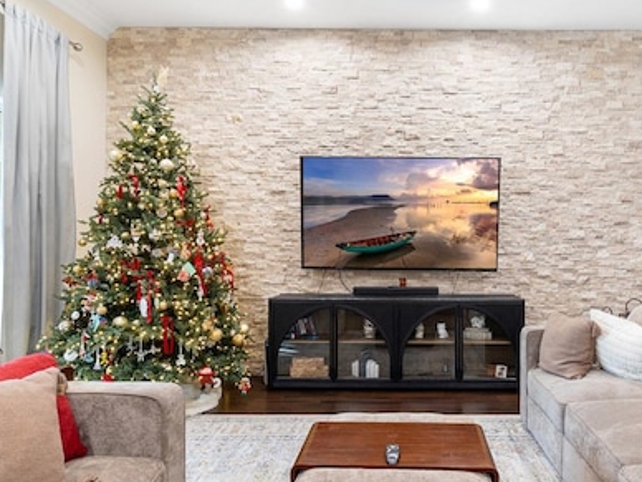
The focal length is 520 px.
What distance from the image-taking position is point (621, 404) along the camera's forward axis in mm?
2196

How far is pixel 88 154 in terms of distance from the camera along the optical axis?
4.70 meters

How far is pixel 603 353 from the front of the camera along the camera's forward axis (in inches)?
112

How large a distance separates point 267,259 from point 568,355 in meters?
2.72

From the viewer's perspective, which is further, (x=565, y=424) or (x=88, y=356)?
(x=88, y=356)

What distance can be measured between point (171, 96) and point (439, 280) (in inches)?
113

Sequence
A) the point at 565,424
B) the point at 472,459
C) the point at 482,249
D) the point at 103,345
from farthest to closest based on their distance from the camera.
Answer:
the point at 482,249 → the point at 103,345 → the point at 565,424 → the point at 472,459

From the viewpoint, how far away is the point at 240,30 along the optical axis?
4786 mm

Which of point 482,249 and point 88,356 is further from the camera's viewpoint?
point 482,249

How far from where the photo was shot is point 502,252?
4.46 meters

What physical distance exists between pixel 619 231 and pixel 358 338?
248cm

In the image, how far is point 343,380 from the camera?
14.2ft

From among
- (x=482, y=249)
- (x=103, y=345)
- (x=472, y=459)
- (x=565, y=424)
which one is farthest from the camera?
(x=482, y=249)

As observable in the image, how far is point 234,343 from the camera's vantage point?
4.03 metres

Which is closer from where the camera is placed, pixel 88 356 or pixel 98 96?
pixel 88 356

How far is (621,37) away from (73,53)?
458 centimetres

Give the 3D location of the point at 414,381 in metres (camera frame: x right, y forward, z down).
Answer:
(0.78, 4.21, 1.16)

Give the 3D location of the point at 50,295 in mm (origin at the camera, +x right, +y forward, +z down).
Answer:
(-1939, 4088, 406)

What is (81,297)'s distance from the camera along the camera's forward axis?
12.3 ft

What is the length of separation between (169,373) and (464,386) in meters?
2.25

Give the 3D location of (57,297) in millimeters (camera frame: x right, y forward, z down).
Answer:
(-1869, 4034, 413)

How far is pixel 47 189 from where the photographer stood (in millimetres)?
4084

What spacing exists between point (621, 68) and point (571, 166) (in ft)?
3.11
